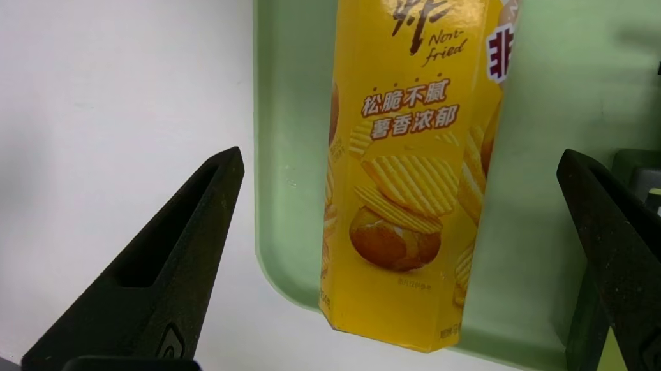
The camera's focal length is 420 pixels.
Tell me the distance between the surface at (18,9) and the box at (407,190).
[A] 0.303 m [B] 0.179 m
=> A
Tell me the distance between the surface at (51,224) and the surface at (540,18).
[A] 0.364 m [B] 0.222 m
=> A
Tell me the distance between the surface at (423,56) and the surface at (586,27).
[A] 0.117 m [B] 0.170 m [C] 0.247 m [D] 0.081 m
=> D
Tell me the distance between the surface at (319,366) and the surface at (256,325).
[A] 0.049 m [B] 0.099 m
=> A
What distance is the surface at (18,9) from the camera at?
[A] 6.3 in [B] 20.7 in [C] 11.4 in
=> C
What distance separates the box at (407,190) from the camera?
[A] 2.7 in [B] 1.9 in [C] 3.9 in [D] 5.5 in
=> D
